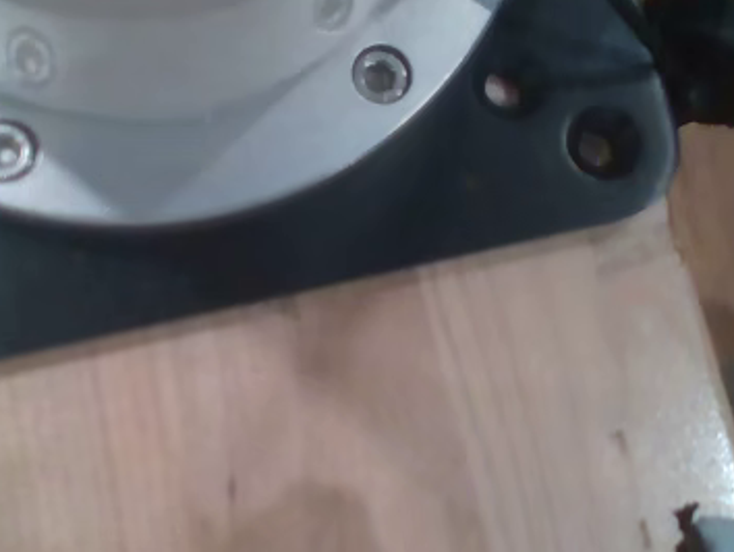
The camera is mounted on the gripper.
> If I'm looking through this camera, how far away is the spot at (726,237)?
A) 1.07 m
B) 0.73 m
A
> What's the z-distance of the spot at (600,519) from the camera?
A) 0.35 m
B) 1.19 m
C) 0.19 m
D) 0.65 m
C
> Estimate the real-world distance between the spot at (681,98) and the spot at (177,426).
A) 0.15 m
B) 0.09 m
B
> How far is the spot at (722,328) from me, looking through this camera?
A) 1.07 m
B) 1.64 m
A
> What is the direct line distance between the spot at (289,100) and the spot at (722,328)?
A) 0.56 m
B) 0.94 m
B
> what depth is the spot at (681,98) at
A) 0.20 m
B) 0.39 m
A
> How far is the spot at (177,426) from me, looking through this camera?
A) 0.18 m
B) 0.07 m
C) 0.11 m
A
